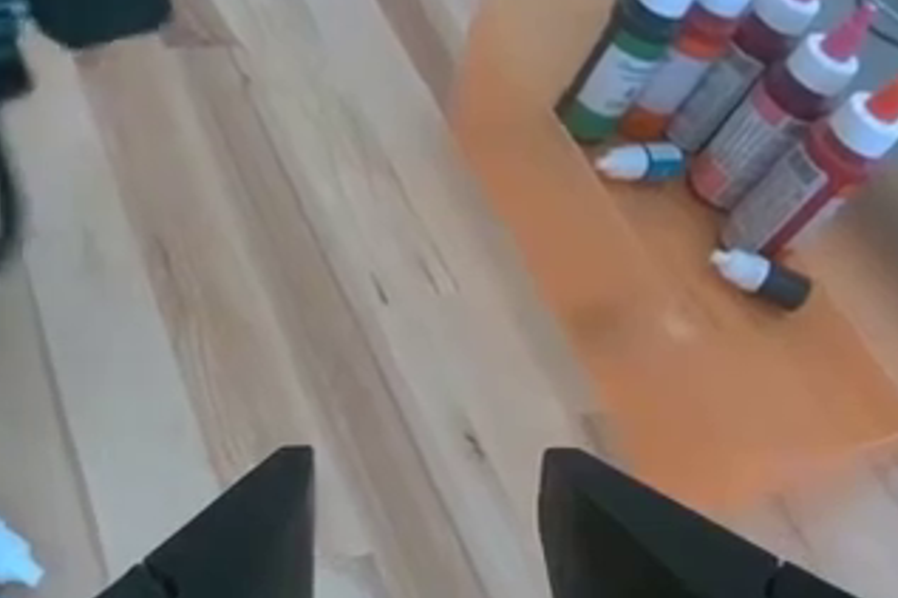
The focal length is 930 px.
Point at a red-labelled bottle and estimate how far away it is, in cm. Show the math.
Location: (822, 171)
Edge pixels: (809, 139), (857, 187)
Apparent span = √((857 − 809)² + (187 − 139)²) = 68 px
Physical span ≈ 3.0 cm
Depth = focal length × physical span / apparent span = 930 × 3.0 / 68 = 41.0 cm
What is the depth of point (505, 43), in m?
0.409
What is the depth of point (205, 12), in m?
0.465
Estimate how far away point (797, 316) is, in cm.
45.9
